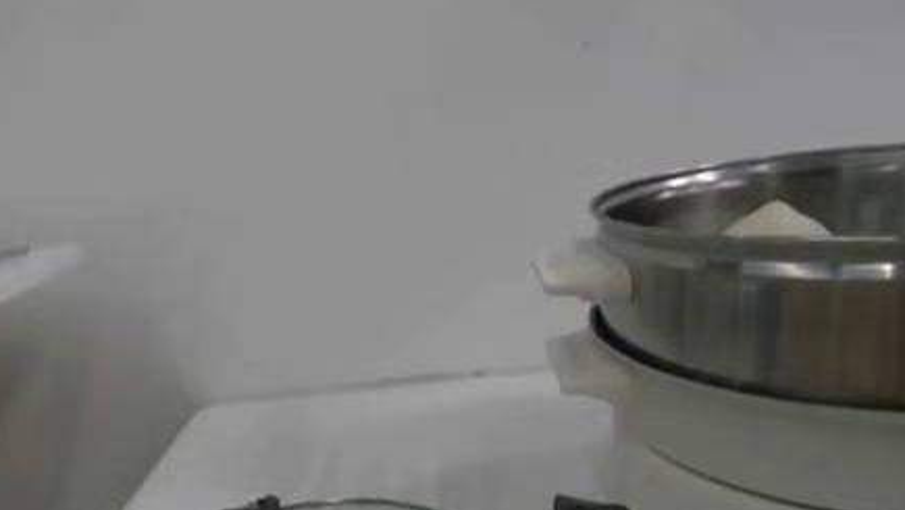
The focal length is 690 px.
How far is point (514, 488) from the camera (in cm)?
53.9
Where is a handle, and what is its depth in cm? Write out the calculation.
Pixel: (577, 271)
Edges: (535, 271), (629, 271)
Size in the image = 629 - 535 = 94 px
Actual size ~ 5.3 cm
Distance from the camera = focal length * actual size / size in the image = 690 * 5.3 / 94 = 38.9 cm
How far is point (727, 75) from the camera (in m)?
0.64
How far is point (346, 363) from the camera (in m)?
0.76
